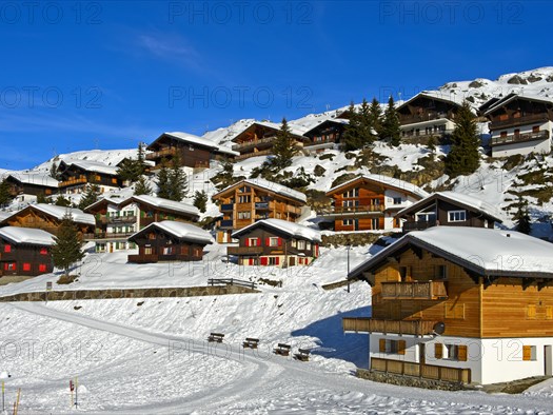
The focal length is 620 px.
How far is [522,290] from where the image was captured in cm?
3190

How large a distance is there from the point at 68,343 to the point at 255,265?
2645 cm

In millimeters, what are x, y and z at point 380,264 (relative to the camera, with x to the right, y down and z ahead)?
(6026, 3321, 35766)

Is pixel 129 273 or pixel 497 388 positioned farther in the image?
pixel 129 273

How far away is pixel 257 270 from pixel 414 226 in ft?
56.4

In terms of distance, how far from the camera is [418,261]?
3369cm

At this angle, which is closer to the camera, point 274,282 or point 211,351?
point 211,351

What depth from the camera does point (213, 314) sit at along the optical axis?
177 ft

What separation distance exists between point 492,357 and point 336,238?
46.2m

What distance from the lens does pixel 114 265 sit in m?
75.2

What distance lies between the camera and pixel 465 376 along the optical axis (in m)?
29.6

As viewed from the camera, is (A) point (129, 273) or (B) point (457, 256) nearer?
(B) point (457, 256)

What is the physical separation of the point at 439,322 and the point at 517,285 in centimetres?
440

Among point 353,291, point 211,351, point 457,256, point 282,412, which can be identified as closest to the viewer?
point 282,412

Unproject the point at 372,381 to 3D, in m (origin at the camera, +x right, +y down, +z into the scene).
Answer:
(5.11, 9.30, 32.98)

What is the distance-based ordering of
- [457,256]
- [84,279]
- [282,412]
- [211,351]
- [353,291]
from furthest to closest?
[84,279]
[353,291]
[211,351]
[457,256]
[282,412]

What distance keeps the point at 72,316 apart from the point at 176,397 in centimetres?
2851

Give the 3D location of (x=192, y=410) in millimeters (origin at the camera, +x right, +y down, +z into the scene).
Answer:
(-3818, 9186, 27955)

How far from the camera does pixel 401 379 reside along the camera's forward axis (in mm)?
32050

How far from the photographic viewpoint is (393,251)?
34.1 metres

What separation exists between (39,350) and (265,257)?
29.8 m

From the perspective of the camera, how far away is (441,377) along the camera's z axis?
99.7 feet

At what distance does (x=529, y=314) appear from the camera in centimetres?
3202
